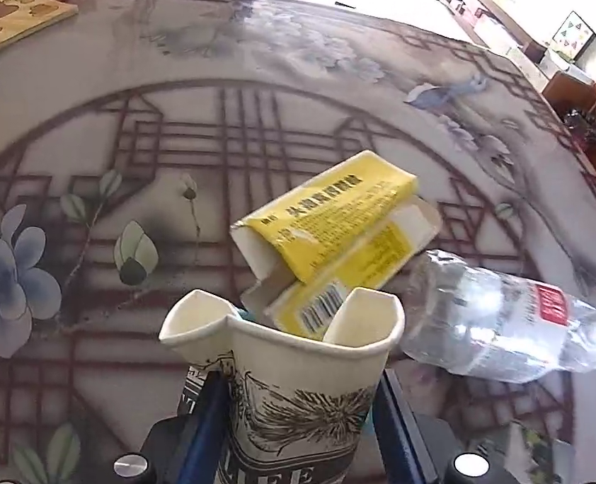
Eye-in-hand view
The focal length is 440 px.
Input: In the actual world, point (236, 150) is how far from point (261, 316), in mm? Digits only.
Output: 144
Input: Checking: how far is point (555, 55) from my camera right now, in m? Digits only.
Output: 2.215
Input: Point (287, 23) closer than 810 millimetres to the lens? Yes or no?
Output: Yes
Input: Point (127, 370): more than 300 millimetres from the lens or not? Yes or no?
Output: No
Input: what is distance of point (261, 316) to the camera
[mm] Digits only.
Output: 207
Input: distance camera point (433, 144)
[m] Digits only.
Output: 0.379
